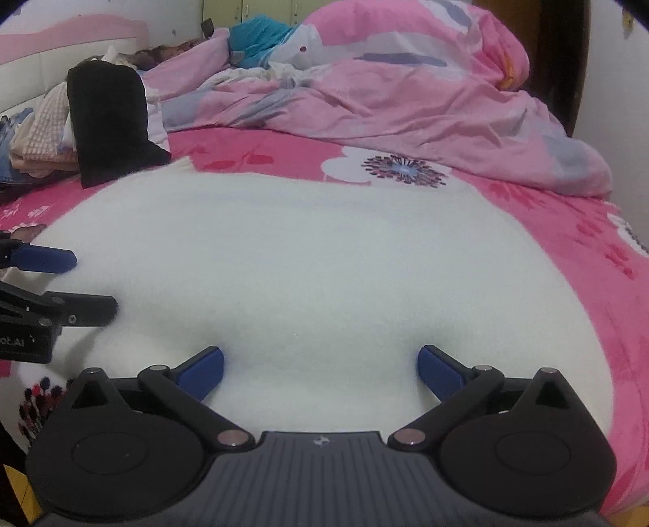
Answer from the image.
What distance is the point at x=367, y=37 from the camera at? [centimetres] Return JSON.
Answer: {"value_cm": 65.8}
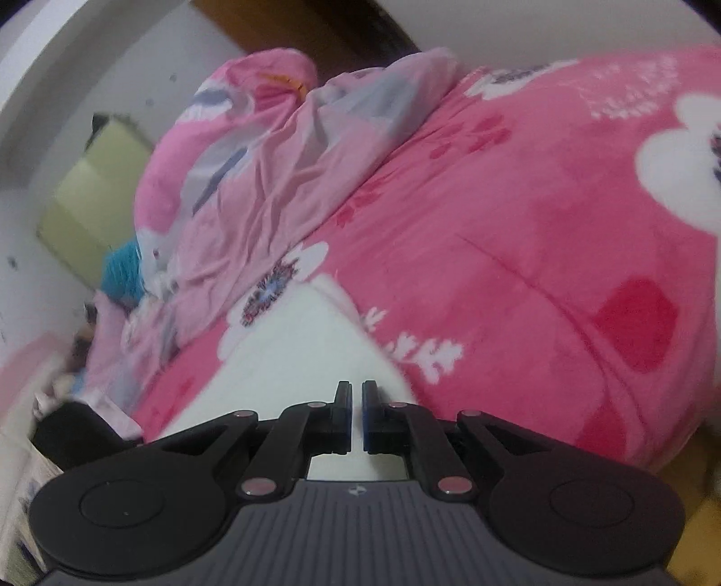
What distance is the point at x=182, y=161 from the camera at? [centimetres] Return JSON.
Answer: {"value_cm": 77.6}
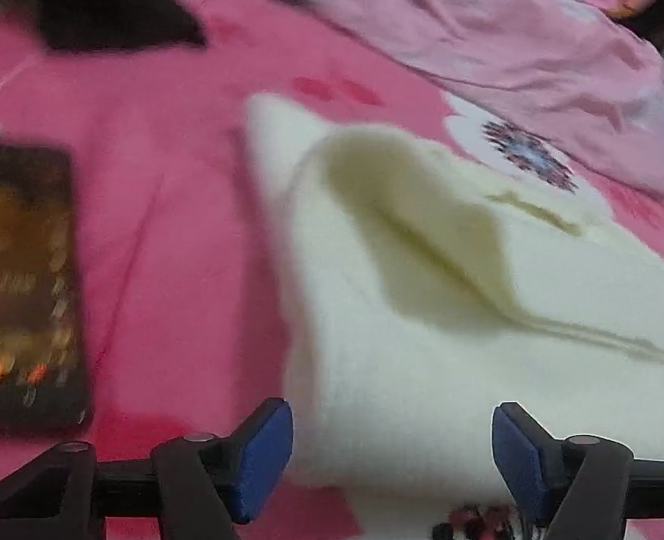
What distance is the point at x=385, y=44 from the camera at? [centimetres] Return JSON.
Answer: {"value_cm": 66.0}
